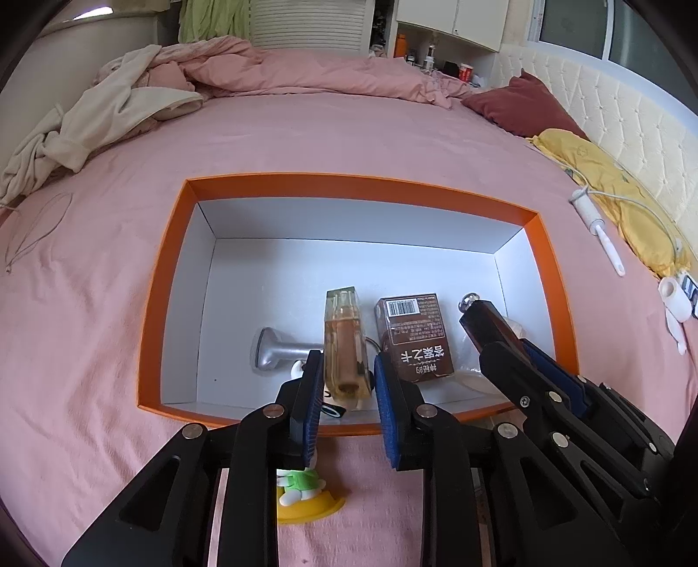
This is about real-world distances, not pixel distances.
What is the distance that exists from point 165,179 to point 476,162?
52.3cm

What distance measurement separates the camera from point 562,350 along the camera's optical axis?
0.427ft

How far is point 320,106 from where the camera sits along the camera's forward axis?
0.562 meters

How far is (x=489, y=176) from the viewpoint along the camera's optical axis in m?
0.380

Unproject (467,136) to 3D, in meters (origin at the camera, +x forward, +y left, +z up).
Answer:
(0.521, -0.290, 0.374)

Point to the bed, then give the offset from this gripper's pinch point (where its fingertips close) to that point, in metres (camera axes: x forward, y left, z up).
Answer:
(306,144), offset (0.251, 0.065, 0.271)

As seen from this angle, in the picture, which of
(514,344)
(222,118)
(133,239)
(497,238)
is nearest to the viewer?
(514,344)

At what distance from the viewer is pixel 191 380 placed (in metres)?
0.135

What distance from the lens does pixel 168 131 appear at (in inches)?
17.93

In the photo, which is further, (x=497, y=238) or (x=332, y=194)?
(x=497, y=238)

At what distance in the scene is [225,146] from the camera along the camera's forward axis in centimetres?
37.3

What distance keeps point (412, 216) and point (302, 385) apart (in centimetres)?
14.4

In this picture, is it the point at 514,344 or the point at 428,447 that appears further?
the point at 514,344

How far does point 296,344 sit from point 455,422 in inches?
4.00

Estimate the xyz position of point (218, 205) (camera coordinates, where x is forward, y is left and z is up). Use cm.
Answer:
(16.2, 8.7, 5.9)

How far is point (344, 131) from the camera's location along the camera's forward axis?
43.5cm

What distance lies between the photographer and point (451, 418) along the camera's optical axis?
72mm

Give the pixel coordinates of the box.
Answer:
(349, 186)
